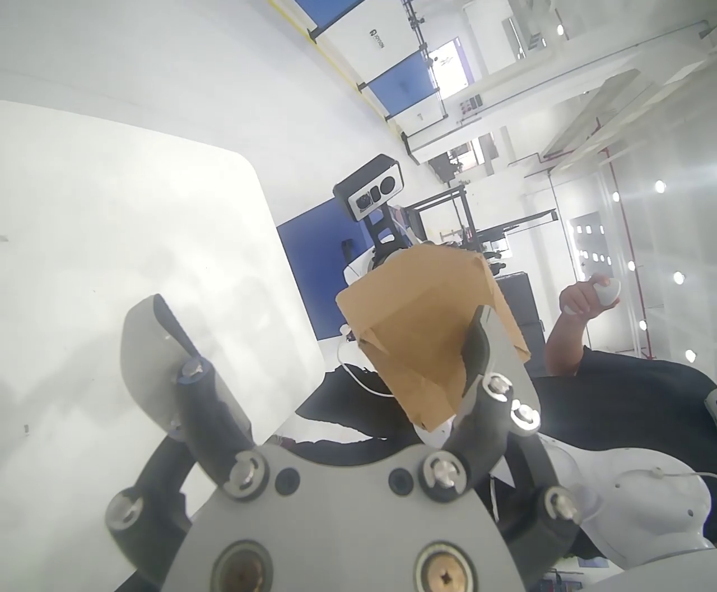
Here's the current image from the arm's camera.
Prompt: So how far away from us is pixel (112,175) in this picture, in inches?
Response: About 14.9 in from the camera.

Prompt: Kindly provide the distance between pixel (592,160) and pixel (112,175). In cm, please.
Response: Roughly 754.8 cm in a straight line.

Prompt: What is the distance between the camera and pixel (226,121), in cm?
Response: Estimated at 156.6 cm.

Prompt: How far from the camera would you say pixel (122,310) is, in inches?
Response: About 13.8 in.

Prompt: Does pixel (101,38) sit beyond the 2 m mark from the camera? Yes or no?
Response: no

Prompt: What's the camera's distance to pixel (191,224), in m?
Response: I'd say 0.473 m.

